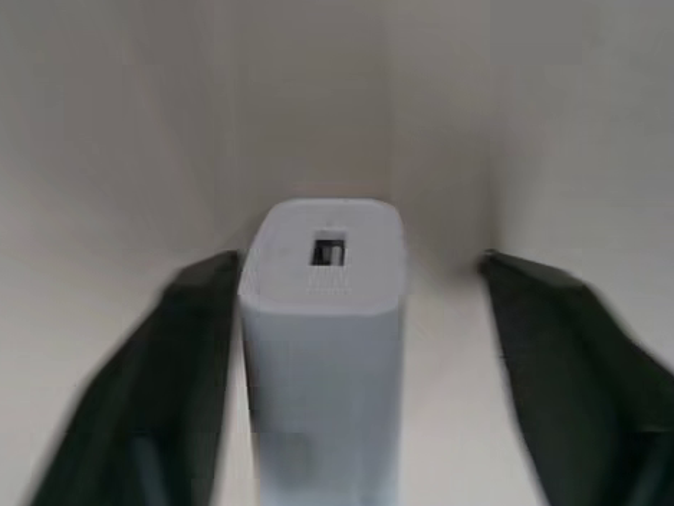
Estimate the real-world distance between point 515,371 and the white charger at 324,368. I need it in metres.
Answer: 0.032m
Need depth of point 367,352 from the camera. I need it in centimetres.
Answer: 8.1cm
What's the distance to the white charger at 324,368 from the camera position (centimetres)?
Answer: 8.2cm
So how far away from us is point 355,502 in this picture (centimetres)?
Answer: 9.2cm
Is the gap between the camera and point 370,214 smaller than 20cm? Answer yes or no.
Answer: Yes
